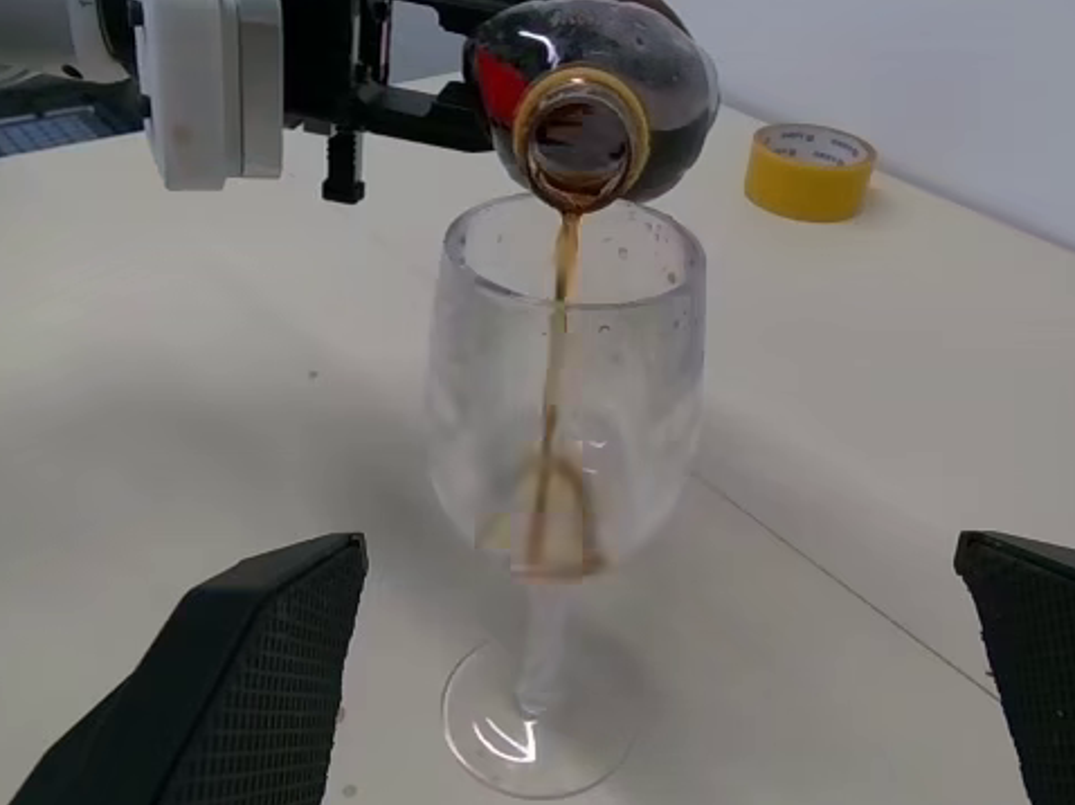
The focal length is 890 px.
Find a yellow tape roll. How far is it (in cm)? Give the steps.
Location: (808, 172)
Endpoints: (749, 160), (866, 186)
Size in the image = √((866 - 749)² + (186 - 160)²) = 120 px
True size ≈ 8.5 cm
Distance = focal length · true size / size in the image = 890 · 8.5 / 120 = 63.0 cm
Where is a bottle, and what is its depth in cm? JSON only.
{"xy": [594, 77], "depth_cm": 17.9}
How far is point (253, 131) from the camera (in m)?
0.235
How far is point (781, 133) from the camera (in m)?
0.674
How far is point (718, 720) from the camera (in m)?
0.309
